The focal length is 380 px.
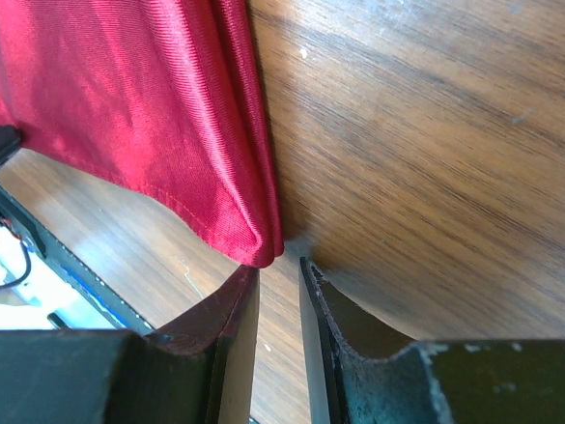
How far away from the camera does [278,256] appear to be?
0.15m

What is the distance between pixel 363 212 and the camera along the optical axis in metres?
0.12

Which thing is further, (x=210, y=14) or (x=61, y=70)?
(x=61, y=70)

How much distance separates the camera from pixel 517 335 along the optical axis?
4.18 inches

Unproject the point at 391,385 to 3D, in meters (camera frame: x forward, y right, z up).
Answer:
(0.044, 0.013, -0.021)

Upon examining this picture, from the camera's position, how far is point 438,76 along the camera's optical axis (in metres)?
0.08

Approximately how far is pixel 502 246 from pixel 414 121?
3.8cm

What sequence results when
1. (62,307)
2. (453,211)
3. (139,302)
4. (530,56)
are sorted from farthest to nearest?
(62,307) → (139,302) → (453,211) → (530,56)

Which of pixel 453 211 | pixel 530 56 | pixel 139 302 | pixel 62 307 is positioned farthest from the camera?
pixel 62 307

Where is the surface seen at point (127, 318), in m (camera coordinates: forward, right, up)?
(0.412, -0.170, -0.117)

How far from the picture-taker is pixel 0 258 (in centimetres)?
93.3

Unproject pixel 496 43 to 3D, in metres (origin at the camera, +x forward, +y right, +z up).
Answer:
(0.071, 0.040, 0.031)

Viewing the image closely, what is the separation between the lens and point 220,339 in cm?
7.4

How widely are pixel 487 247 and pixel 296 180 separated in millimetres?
60

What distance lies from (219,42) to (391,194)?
0.06 meters

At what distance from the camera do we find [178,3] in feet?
0.32

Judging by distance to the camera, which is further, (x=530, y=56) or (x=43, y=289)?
(x=43, y=289)

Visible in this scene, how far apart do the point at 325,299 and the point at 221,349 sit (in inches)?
1.44

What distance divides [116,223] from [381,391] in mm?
249

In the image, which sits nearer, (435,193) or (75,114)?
(435,193)

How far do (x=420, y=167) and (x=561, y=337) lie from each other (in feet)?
0.19

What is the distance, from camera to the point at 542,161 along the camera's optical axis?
0.08 m

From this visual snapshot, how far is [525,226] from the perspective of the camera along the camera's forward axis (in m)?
0.09
